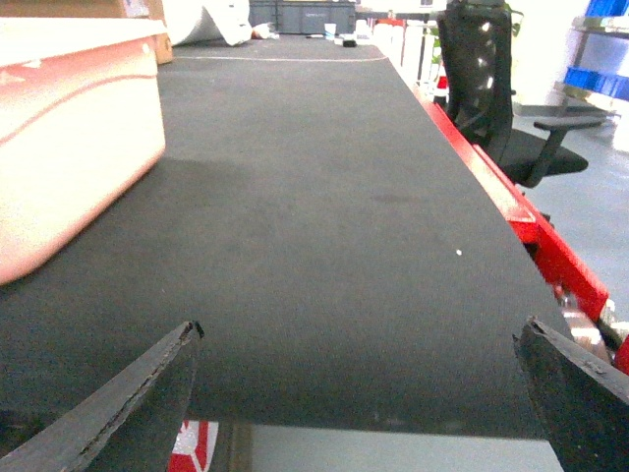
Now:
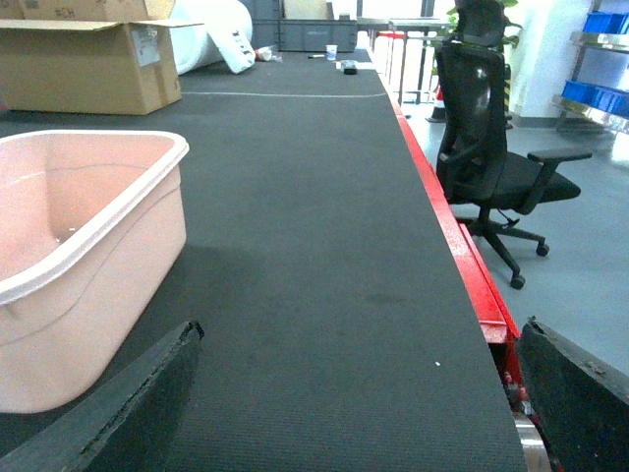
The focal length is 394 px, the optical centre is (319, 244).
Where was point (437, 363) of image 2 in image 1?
[459, 251]
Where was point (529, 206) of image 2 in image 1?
[535, 179]
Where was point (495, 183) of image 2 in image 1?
[500, 154]
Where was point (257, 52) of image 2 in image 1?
[253, 30]
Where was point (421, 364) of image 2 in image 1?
[438, 252]
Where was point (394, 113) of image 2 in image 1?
[396, 71]
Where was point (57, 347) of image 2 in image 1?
out of view
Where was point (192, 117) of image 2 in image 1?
[182, 72]
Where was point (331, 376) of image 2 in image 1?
[330, 262]
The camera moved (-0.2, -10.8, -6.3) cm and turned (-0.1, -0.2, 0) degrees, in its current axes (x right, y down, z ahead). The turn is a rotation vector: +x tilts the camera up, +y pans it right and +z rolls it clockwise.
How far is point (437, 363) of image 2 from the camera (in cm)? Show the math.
In image 1: (459, 251)
Lens distortion: small
Without the rotation = (459, 251) rotated by (0.1, 0.2, 0) degrees = (461, 250)
Disparity in y = 250 - 363 = -113 px
Pixels from centre = 250 - 244 = 6 px
Depth = (focal length · move down - pixels from centre · move ahead) / disparity = (394 · (-10.8) - 6 · (-6.3)) / (-113) = (-4255.2 - (-37.8)) / (-113) = -4217.4 / (-113) = 37.3 cm
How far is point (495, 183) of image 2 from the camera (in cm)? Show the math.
In image 1: (500, 154)
Lens distortion: small
Without the rotation = (500, 154) rotated by (0.1, 0.2, 0) degrees = (502, 153)
Disparity in y = 153 - 183 = -30 px
Pixels from centre = 153 - 244 = -91 px
Depth = (focal length · move down - pixels from centre · move ahead) / disparity = (394 · (-10.8) - (-91) · (-6.3)) / (-30) = (-4255.2 - 573.3) / (-30) = -4828.5 / (-30) = 160.9 cm
